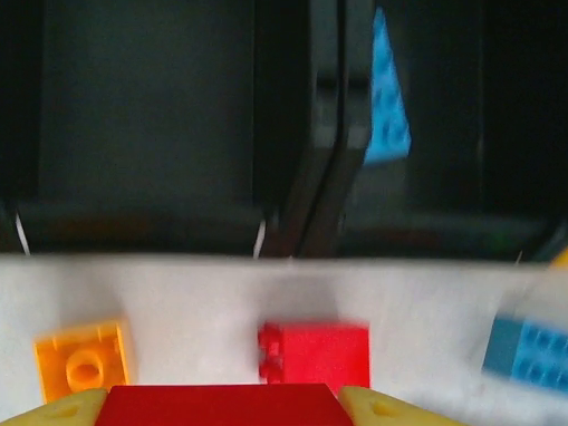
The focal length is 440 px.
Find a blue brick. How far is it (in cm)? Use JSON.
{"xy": [528, 351], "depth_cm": 20.9}
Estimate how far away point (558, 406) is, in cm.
23.2
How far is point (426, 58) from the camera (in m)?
0.224
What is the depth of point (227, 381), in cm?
20.9
